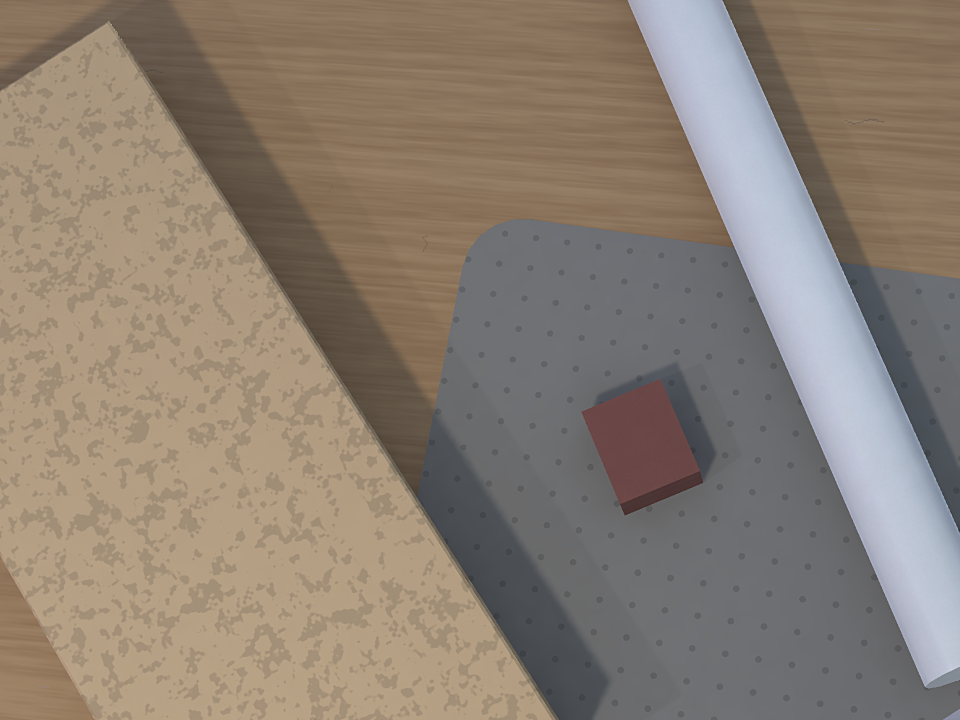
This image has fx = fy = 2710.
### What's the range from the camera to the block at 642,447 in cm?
74.6 cm.

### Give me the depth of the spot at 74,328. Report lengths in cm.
75.0 cm.

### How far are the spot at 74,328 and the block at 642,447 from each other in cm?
16.0 cm.

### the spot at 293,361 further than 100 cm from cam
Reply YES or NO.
NO.

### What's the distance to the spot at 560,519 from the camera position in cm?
75.9 cm.

